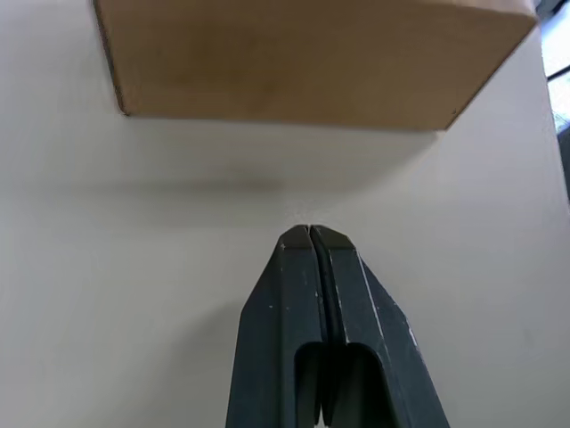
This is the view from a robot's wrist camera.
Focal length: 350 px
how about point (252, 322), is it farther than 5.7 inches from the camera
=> no
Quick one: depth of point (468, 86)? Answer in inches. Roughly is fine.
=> 6 inches
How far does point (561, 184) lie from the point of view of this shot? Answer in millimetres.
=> 186 millimetres
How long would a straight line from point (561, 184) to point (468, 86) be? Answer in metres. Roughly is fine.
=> 0.09 metres
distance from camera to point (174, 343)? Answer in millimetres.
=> 103 millimetres
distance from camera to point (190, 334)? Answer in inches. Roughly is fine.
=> 4 inches
